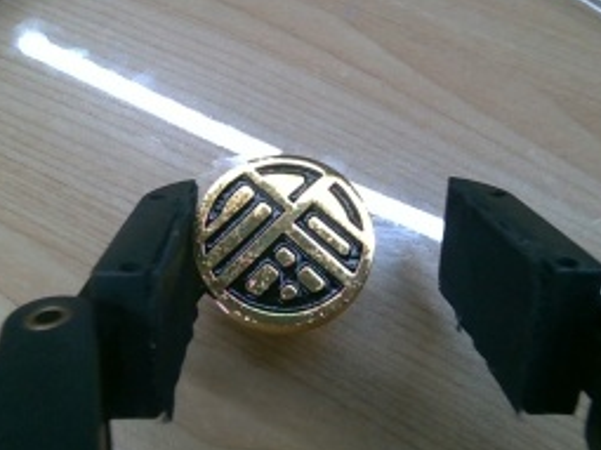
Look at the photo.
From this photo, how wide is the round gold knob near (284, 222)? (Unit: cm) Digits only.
2.9
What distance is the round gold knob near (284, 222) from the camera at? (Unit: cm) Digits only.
8.3
